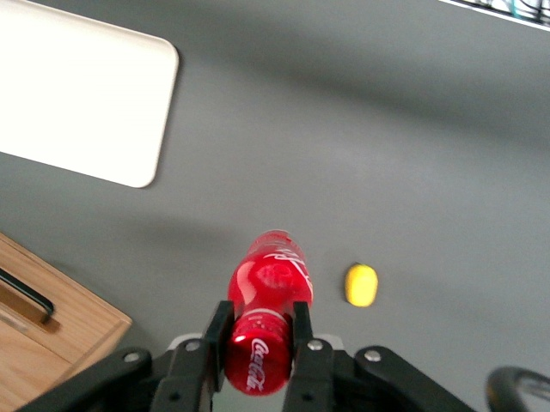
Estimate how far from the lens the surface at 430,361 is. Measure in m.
I'd estimate 0.670 m.
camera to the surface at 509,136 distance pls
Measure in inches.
Looks like 23.6 in.
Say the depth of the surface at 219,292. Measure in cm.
Close to 64.8 cm.
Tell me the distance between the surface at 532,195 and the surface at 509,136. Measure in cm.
They're about 12.2 cm apart.
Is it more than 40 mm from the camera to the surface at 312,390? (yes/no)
yes
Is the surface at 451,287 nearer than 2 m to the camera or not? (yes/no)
yes
